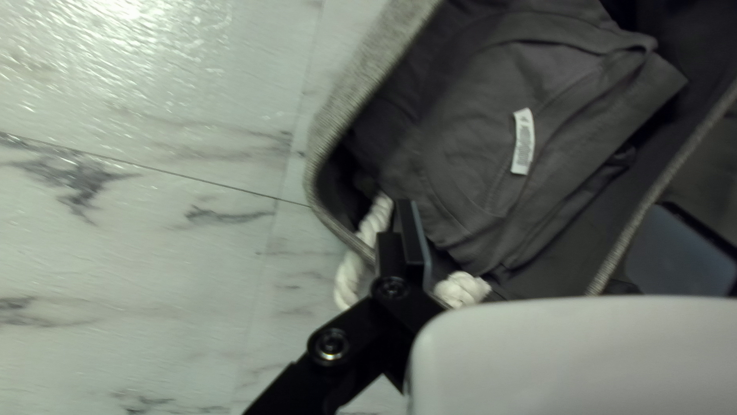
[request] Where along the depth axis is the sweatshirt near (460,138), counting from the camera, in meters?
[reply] 0.315 m
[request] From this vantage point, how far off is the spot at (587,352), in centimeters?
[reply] 6.7 cm
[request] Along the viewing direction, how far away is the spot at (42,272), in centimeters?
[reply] 31.4 cm
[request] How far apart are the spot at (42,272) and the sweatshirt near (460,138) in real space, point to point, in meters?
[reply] 0.340 m
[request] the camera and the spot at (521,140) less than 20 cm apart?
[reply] no
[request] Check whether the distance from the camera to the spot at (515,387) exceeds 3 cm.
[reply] yes
